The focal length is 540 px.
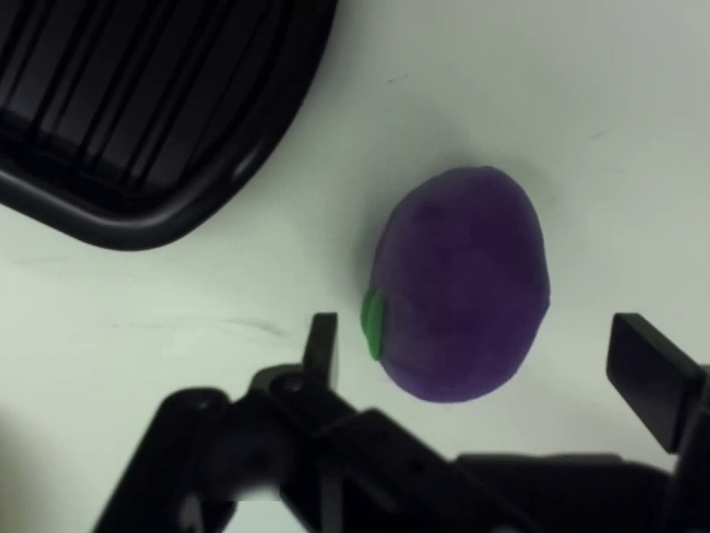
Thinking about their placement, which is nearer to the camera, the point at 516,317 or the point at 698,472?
the point at 698,472

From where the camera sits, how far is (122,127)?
0.208 m

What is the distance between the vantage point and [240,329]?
235 mm

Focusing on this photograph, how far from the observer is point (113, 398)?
235 mm

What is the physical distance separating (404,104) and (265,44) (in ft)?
0.192

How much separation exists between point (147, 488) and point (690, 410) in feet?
0.343

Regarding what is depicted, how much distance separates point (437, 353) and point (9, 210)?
17.0cm

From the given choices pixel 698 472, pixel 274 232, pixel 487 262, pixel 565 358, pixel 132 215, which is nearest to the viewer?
pixel 698 472

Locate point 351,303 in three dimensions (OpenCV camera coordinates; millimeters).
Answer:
(-1, 16, 238)

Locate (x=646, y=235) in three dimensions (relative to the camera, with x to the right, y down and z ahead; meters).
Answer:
(0.134, -0.014, 0.247)

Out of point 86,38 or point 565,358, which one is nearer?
point 86,38

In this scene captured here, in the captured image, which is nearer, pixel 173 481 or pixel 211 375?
pixel 173 481

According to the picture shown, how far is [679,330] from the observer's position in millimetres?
263

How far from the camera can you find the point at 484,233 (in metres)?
0.175

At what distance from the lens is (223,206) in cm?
22.0

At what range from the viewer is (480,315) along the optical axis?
0.173 m

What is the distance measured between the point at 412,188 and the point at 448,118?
32 mm

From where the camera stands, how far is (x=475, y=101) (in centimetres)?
22.2

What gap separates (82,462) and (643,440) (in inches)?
10.73

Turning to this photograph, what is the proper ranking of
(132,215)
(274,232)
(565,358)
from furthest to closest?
(565,358) → (274,232) → (132,215)

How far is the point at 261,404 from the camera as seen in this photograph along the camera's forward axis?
117 mm

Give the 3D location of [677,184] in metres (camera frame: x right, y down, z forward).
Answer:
(0.145, -0.037, 0.242)

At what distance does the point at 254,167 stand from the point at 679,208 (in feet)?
0.627
